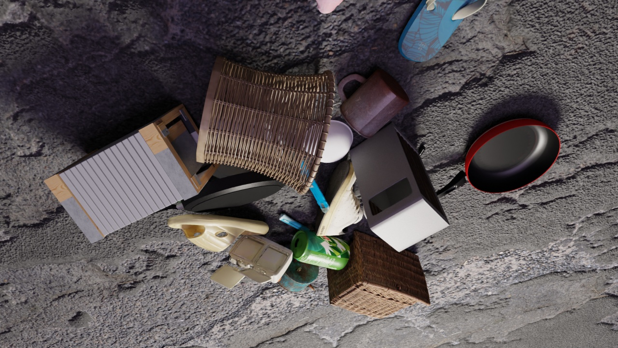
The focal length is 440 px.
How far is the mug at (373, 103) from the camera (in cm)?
85.8
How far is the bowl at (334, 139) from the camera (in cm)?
95.3
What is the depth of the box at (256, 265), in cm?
107.8
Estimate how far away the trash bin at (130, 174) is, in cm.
84.9
